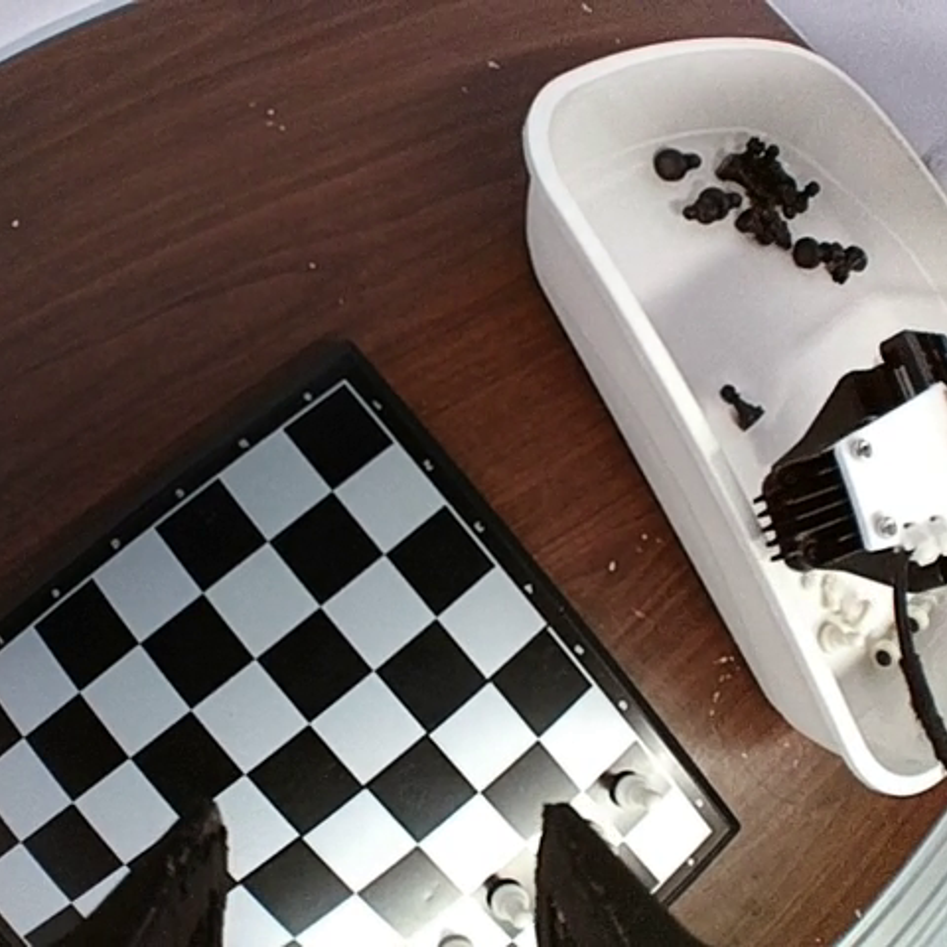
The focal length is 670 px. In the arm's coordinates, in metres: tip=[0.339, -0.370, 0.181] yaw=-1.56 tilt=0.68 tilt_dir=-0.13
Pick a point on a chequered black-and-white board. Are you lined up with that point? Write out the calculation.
Chequered black-and-white board: at (312, 642)
Spot straight below the gripper: (338, 731)
Error right in the image ≈ -0.011 m
Error up in the image ≈ 0.034 m
Image right, in the arm's axes = (cos(yaw), sin(yaw)) = (cos(-1.56), sin(-1.56)) = (0.011, -1.000)
Image up, in the arm's axes = (-sin(yaw), cos(yaw)) = (1.000, 0.011)
Move = error right × image right + error up × image up = -0.011 × (0.011, -1.000) + 0.034 × (1.000, 0.011) = (0.034, 0.011) m
Goal = tip + move = (0.339, -0.370) + (0.034, 0.011) = (0.373, -0.359) m
Length of the move = √(0.034² + 0.011²) = 0.036 m
Lined up (within 0.02 m)? 0.036 ≥ 0.02, so no
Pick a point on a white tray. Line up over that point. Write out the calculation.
White tray: at (677, 310)
Spot straight below the gripper: (338, 731)
Error right in the image ≈ 0.167 m
Error up in the image ≈ 0.195 m
Image right, in the arm's axes = (cos(yaw), sin(yaw)) = (cos(-1.56), sin(-1.56)) = (0.011, -1.000)
Image up, in the arm's axes = (-sin(yaw), cos(yaw)) = (1.000, 0.011)
Move = error right × image right + error up × image up = 0.167 × (0.011, -1.000) + 0.195 × (1.000, 0.011) = (0.197, -0.165) m
Goal = tip + move = (0.339, -0.370) + (0.197, -0.165) = (0.536, -0.535) m
Length of the move = √(0.197² + (-0.165)²) = 0.257 m
Lined up before moving (within 0.02 m)? 0.257 ≥ 0.02, so no
